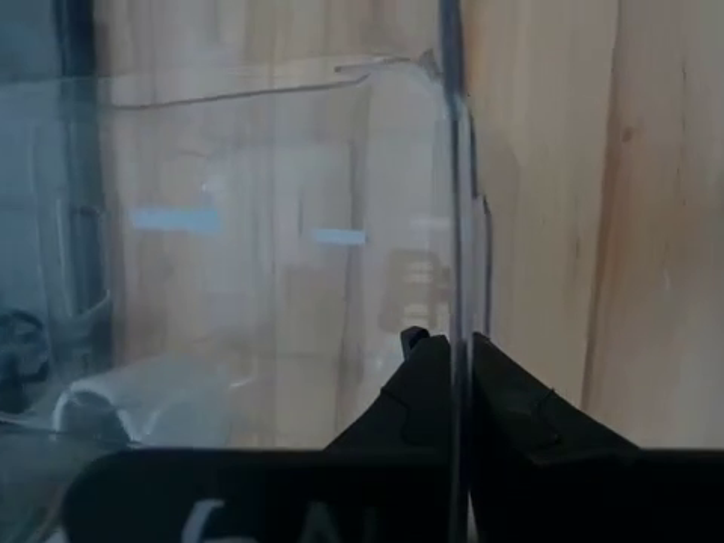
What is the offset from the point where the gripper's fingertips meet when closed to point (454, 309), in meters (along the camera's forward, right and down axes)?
(0.180, 0.034, 0.003)

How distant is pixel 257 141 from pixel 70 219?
0.19 metres

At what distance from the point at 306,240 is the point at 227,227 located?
69 mm

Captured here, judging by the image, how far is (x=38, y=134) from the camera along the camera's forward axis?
1.376 feet

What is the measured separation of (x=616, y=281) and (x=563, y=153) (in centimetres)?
7.2

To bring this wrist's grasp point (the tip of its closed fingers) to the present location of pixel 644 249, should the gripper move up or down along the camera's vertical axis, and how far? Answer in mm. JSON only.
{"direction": "up", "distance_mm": 31}

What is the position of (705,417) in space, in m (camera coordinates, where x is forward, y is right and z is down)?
(0.228, 0.173, 0.074)

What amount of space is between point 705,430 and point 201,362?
33.9cm

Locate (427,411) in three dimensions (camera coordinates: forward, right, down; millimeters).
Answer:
(68, 9, 20)

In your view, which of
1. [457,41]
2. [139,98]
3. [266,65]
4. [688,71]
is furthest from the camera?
[139,98]

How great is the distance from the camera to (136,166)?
401 mm

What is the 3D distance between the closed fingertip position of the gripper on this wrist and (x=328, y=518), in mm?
77

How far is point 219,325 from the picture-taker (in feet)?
1.24

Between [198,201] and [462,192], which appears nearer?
[462,192]

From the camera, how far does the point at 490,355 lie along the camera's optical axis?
90mm

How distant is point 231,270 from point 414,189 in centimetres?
15.4

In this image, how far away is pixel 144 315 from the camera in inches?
16.27

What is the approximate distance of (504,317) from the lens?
272 mm

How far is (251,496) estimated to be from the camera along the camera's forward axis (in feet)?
0.11

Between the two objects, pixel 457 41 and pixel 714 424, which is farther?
pixel 457 41

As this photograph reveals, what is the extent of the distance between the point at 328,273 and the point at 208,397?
0.15m

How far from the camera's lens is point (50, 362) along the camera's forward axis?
0.43 meters

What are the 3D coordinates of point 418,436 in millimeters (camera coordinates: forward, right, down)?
(62, 7, 21)

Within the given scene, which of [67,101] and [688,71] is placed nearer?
[688,71]

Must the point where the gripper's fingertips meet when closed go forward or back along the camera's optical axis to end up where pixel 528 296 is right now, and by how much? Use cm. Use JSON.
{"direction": "forward", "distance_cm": 15.6}

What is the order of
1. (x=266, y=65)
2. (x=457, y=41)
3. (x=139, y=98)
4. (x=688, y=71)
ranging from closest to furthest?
(x=688, y=71) < (x=457, y=41) < (x=266, y=65) < (x=139, y=98)

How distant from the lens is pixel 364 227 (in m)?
0.31
